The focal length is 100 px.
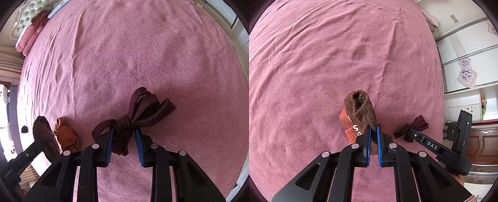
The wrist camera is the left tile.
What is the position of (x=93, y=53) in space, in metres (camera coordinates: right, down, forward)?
(-0.060, -0.099, 0.160)

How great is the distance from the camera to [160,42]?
0.12 metres

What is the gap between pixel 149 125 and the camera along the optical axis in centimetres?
10.7

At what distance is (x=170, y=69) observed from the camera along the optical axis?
4.45 inches

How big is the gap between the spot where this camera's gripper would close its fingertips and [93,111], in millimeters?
62

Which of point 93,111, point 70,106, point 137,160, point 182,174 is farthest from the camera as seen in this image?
point 70,106

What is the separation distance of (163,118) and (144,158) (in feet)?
0.21

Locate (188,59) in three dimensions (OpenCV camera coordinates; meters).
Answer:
(0.094, -0.065, 0.103)

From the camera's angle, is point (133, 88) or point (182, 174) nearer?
point (182, 174)

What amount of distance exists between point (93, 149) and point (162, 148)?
6.0cm

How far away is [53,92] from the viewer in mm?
212

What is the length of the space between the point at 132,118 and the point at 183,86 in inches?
3.14

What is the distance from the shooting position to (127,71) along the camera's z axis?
135mm

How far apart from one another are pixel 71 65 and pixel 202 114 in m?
0.26

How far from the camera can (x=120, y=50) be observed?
14.0 centimetres

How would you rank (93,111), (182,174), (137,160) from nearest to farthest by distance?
(182,174) → (137,160) → (93,111)

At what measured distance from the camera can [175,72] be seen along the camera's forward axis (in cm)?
11.1

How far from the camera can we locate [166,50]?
0.11m

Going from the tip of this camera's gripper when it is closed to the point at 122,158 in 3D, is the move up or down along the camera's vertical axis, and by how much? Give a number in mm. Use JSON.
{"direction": "down", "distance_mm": 48}

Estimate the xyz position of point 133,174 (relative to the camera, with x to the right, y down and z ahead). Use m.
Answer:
(0.015, 0.113, 0.124)

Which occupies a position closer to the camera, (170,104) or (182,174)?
(182,174)

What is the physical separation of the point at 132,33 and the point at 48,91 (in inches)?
10.95

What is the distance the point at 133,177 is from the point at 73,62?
256 millimetres

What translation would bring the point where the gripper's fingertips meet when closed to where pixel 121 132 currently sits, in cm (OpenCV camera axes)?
(-0.4, -0.1, -1.3)

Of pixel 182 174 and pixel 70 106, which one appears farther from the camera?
pixel 70 106

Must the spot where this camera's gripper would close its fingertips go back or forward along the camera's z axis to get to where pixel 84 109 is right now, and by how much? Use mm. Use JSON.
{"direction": "forward", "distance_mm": 31}

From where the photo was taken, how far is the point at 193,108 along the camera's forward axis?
0.10 meters
